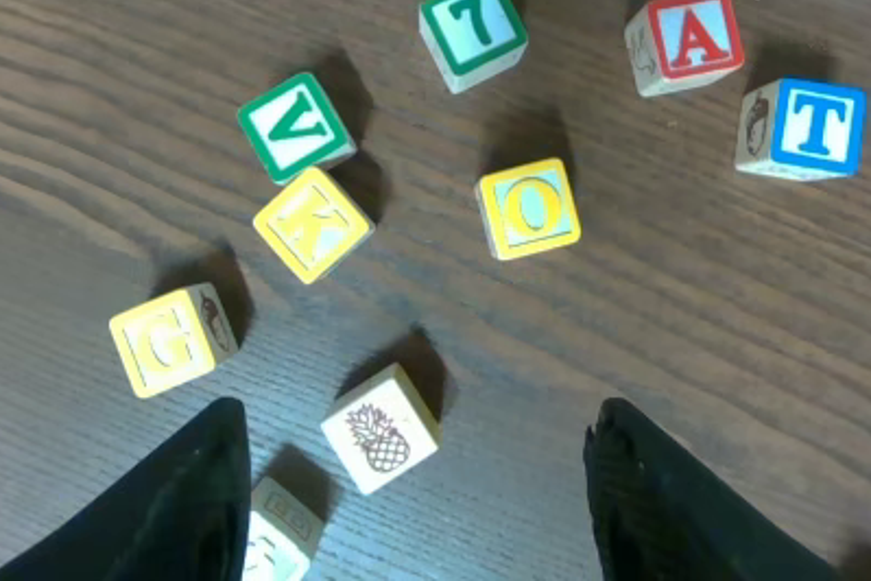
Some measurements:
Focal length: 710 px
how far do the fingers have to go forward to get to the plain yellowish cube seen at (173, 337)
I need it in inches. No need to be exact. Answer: 5 inches
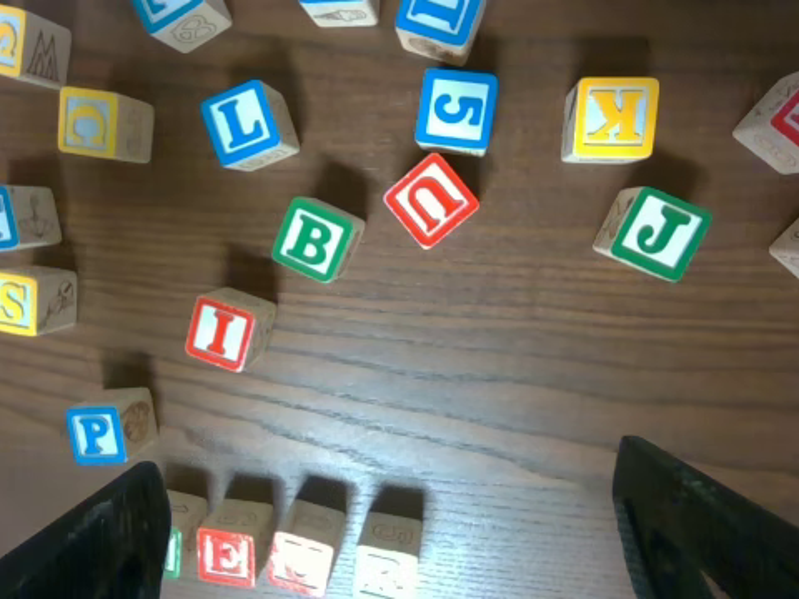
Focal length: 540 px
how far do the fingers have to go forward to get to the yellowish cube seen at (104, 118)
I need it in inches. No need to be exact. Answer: 7 inches
